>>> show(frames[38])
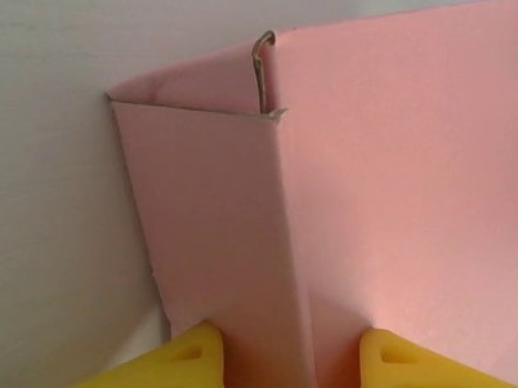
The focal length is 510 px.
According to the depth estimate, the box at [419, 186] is 9.9cm from the camera.
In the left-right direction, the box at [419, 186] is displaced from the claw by 2.6cm right.
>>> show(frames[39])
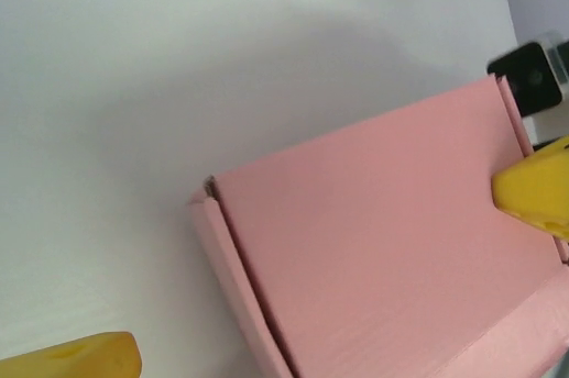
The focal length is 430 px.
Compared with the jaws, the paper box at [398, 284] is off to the right.
